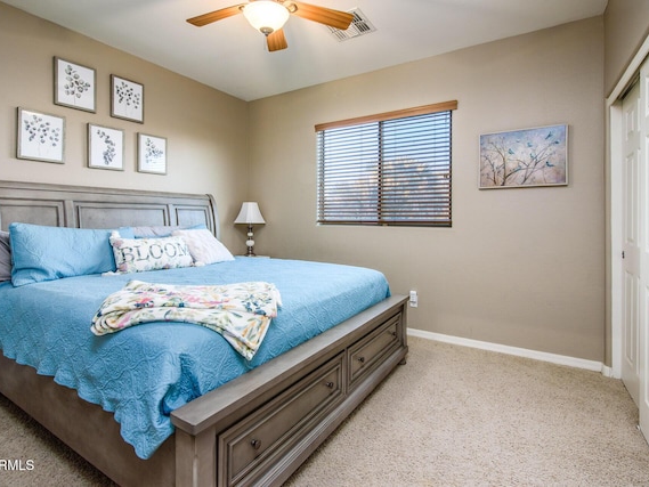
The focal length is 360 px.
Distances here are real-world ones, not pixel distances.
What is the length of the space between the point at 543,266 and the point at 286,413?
245cm

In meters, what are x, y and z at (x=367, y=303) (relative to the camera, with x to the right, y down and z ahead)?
(0.30, 0.41, 2.50)

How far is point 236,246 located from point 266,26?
9.31ft

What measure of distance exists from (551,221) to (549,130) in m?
0.72

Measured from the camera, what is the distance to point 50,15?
2688 millimetres

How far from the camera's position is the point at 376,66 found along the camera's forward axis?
11.9 feet

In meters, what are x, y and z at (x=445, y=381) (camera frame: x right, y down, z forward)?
(0.85, 0.97, 2.58)

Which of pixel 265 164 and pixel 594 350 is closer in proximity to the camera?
pixel 594 350

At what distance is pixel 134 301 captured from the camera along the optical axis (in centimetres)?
141

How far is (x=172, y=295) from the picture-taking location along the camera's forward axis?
1.52m

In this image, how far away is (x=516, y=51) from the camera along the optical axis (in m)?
3.02

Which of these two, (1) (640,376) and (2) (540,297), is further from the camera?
(2) (540,297)

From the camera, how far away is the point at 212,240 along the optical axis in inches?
132

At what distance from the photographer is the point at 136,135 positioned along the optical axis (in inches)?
134

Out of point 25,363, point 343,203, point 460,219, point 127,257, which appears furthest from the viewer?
point 343,203

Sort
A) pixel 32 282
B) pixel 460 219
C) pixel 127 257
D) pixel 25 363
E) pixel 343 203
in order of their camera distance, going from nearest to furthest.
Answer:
1. pixel 25 363
2. pixel 32 282
3. pixel 127 257
4. pixel 460 219
5. pixel 343 203

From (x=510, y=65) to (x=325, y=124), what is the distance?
182cm

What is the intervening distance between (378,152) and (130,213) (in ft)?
8.05

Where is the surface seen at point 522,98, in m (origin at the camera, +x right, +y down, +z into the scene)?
(1.63, -1.19, 3.01)

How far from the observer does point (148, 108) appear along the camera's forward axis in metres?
3.49

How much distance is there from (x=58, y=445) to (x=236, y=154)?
3436mm

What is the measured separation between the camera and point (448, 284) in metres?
3.39

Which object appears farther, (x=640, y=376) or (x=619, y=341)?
(x=619, y=341)
